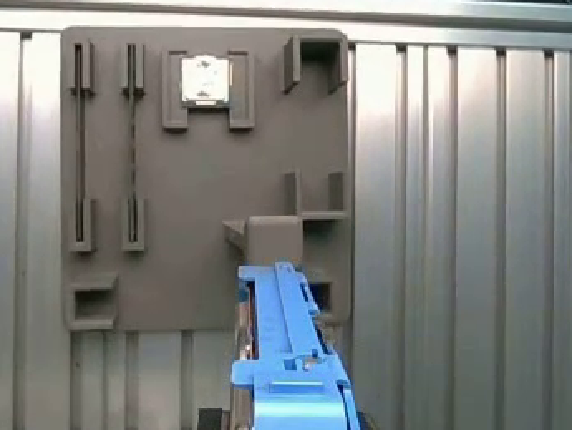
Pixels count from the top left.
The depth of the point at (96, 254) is 455 millimeters.
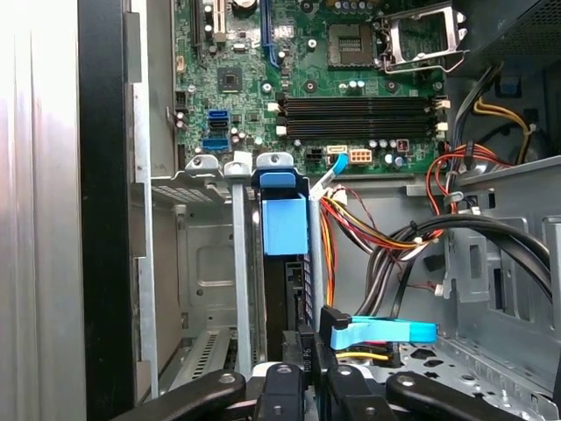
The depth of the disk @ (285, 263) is 170 millimeters.
